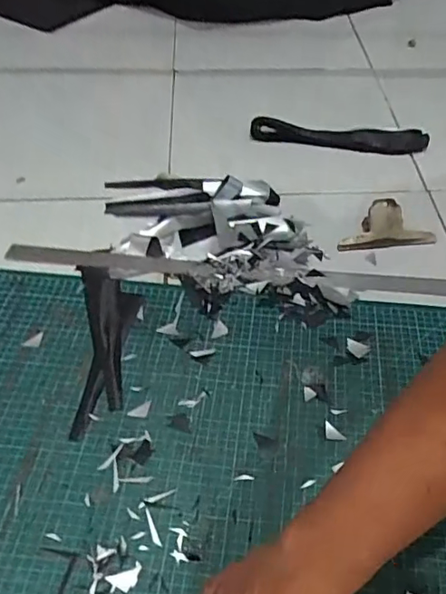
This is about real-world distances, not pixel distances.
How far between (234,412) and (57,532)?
200 mm

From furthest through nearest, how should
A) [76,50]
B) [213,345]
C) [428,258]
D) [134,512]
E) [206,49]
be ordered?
[76,50], [206,49], [428,258], [213,345], [134,512]

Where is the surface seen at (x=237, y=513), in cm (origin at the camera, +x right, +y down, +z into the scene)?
(1.3, 20.3, 47.3)

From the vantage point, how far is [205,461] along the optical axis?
510 millimetres

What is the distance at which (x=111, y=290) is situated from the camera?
0.676 metres

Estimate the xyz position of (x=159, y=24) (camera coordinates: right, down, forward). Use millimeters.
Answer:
(-146, -634, 1282)

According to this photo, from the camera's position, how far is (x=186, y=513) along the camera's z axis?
47.4 cm

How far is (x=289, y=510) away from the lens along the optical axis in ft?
1.551

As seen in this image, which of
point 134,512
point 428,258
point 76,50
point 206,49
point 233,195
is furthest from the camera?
point 76,50

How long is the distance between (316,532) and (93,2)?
1449 millimetres

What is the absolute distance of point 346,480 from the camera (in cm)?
29.9

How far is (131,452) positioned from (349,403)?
9.17 inches

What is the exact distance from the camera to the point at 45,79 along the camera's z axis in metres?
1.124

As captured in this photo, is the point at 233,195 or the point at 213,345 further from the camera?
the point at 233,195

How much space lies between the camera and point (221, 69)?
1.088 metres

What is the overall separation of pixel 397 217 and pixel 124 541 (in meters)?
0.533

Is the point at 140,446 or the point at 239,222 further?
the point at 239,222

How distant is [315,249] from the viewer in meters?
0.715

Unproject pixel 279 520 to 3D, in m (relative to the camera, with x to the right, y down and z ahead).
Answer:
(0.053, 0.208, 0.468)

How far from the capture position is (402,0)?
1.263 meters

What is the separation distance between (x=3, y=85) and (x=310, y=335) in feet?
2.877

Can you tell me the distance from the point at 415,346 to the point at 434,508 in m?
0.339
